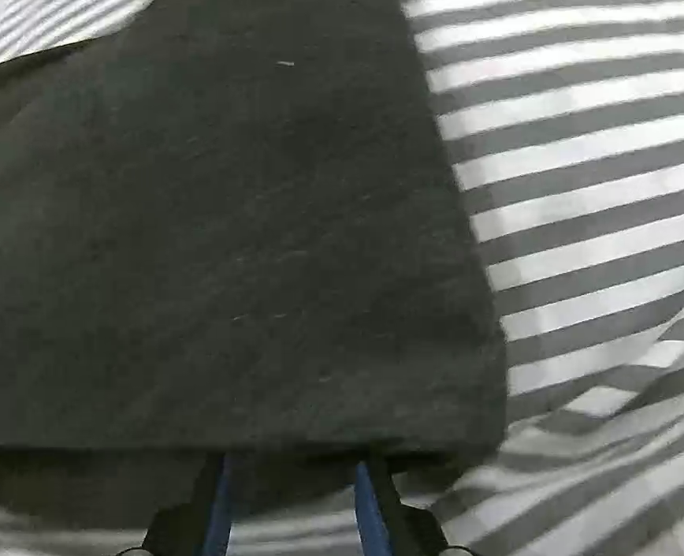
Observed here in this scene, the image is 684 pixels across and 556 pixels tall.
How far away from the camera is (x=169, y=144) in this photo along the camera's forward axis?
154 mm

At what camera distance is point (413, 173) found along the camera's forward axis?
13.9cm

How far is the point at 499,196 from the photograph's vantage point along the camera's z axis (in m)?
0.147

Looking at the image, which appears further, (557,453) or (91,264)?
(91,264)

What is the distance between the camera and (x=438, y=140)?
5.55 inches

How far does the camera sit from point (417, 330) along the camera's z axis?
0.428ft

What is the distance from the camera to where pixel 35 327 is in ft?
0.493

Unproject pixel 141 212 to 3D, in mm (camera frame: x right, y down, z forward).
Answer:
(-66, -23, 151)

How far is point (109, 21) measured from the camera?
21.0cm

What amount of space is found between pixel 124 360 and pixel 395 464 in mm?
90

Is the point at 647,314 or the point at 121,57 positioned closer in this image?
the point at 647,314

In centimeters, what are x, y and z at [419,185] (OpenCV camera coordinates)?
(2.2, -2.7, 13.8)

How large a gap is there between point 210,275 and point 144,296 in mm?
24

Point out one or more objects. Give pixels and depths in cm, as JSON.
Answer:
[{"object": "bed sheet", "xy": [648, 203], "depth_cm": 13.5}, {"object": "folded legs", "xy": [215, 203], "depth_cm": 14.7}]

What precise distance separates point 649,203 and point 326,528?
0.489 feet

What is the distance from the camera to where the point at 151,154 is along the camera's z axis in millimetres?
155

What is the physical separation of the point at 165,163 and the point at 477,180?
10.1 cm
